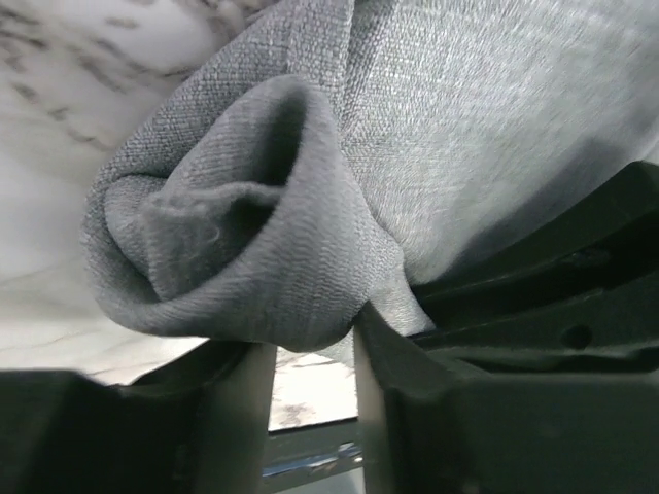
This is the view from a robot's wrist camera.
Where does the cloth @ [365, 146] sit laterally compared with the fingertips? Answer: Around 15 mm to the right.
